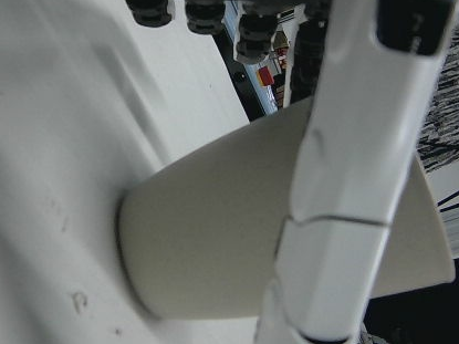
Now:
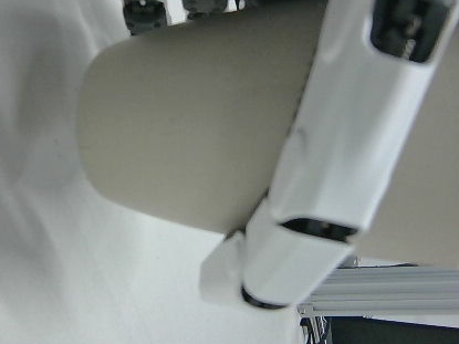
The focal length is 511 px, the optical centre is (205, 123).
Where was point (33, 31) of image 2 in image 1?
[119, 167]
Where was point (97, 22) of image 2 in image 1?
[145, 128]
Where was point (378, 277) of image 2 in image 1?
hidden
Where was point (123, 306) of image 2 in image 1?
out of view
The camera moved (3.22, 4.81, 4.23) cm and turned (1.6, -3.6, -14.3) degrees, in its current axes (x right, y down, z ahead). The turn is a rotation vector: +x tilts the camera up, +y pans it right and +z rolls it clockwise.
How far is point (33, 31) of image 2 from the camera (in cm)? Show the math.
Same point in image 1: (119, 167)
Lens distortion: small
With the camera's turn undone = (119, 167) rotated by (-1.6, 3.6, 14.3) degrees = (141, 162)
Disparity in y = 162 - 31 = 131 px
Pixels from centre = 162 - 123 = 39 px
Depth = (focal length * move down - pixels from centre * move ahead) / disparity = (511 * 4.81 - 39 * 4.23) / 131 = (2457.91 - 164.97) / 131 = 2292.94 / 131 = 17.5 cm
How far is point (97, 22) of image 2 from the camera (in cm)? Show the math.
Same point in image 1: (145, 128)
Lens distortion: small
With the camera's turn undone = (145, 128) rotated by (-1.6, 3.6, 14.3) degrees = (176, 131)
Disparity in y = 131 - 22 = 109 px
Pixels from centre = 131 - 123 = 8 px
Depth = (focal length * move down - pixels from centre * move ahead) / disparity = (511 * 4.81 - 8 * 4.23) / 109 = (2457.91 - 33.84) / 109 = 2424.07 / 109 = 22.2 cm
